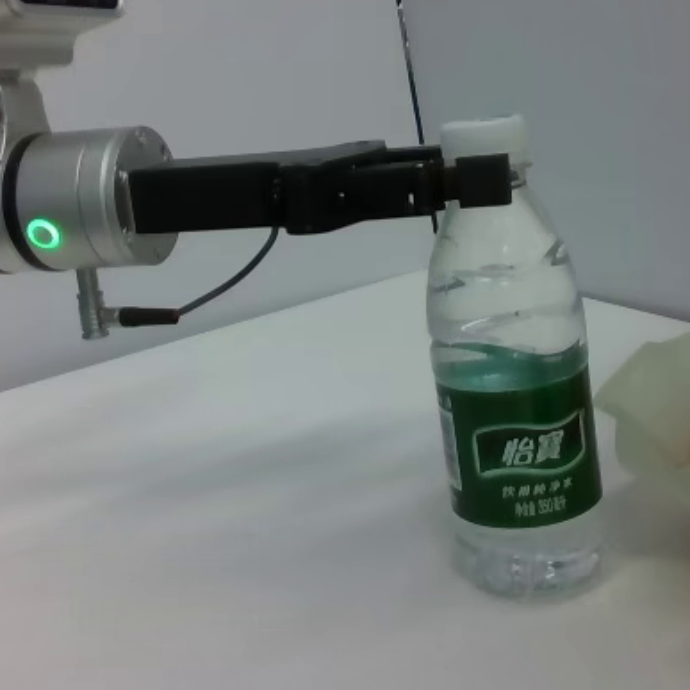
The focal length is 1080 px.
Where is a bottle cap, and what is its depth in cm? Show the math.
Position in the image: (494, 136)
Edge pixels: (441, 146), (526, 140)
Size in pixels = √((526 - 441)² + (146 - 140)²) = 85 px
Physical size ≈ 3.1 cm
Depth = focal length × physical size / size in pixels = 1080 × 3.1 / 85 = 39.4 cm
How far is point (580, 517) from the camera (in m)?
0.400
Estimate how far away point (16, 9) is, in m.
0.387
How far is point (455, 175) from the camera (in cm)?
37.8
